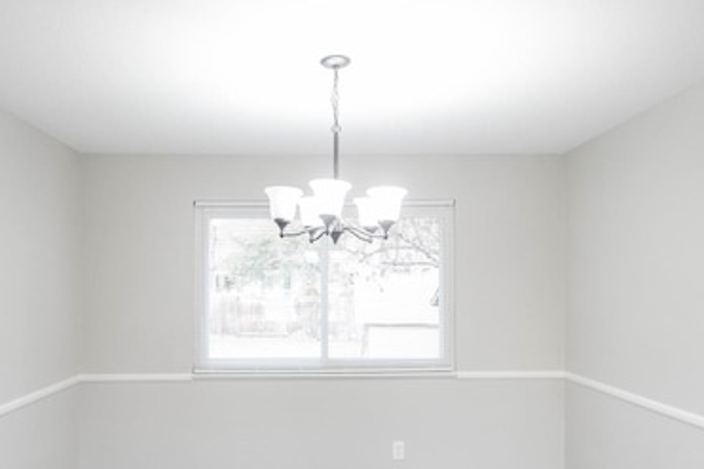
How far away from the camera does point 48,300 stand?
11.3 feet

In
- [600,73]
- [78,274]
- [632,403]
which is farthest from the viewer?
[78,274]

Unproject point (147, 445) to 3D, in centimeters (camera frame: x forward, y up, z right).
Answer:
(383, -150, -145)

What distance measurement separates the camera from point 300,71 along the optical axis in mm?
2561

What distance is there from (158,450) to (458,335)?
229 cm

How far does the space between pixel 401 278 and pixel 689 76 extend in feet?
6.92

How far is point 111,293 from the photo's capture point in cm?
393

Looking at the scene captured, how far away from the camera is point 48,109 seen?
3.04m

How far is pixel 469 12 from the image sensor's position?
6.76ft

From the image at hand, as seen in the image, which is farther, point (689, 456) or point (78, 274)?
point (78, 274)

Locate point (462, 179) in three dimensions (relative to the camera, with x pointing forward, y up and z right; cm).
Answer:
(418, 37, 78)

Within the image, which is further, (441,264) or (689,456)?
(441,264)

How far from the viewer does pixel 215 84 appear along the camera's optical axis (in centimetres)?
271

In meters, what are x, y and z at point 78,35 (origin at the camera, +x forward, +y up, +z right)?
(2.18, 0.74, -1.03)

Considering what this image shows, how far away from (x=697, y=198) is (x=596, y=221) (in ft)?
3.13

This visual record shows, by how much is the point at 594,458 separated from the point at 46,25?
12.3ft

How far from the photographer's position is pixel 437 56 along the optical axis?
2.43 m

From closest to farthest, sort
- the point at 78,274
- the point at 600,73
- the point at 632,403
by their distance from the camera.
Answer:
the point at 600,73 → the point at 632,403 → the point at 78,274

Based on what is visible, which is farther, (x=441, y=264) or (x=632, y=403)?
(x=441, y=264)

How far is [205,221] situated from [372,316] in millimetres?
1383

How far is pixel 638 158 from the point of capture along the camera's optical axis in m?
3.27

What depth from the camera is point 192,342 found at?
3.93 metres

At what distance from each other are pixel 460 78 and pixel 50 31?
1696 millimetres
